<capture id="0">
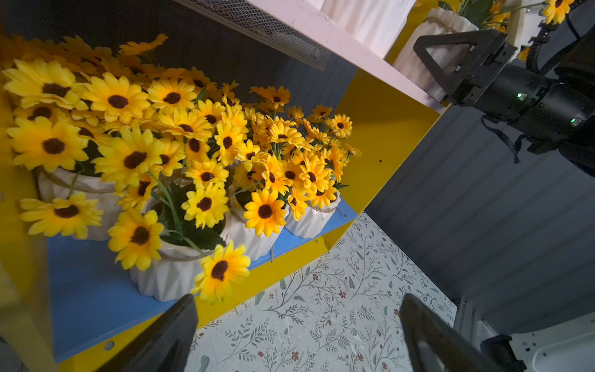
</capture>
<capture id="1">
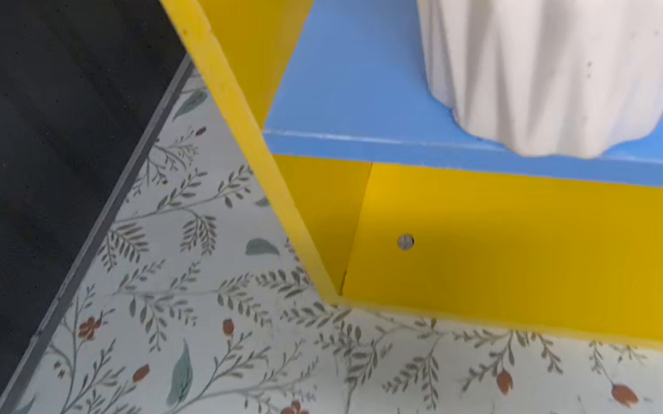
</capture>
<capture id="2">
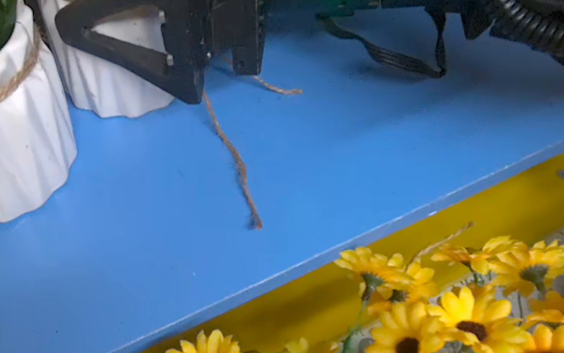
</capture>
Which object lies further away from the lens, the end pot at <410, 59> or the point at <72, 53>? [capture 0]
the end pot at <410, 59>
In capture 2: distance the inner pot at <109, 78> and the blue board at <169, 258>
10.6 cm
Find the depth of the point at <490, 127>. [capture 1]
16.1 cm
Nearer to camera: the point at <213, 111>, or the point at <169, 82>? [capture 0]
the point at <169, 82>
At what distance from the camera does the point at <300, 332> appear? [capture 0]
39.3 cm
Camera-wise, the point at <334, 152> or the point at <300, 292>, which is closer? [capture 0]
the point at <334, 152>
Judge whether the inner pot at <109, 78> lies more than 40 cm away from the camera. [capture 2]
no
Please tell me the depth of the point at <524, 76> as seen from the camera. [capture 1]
13.7 cm
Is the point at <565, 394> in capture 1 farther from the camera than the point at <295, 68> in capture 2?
no
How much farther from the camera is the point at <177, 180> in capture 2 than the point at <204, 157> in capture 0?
9.1 cm
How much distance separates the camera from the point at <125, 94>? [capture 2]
28.2 cm
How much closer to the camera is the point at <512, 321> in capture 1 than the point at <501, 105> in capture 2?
5.0 cm
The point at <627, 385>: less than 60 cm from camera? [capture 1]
yes
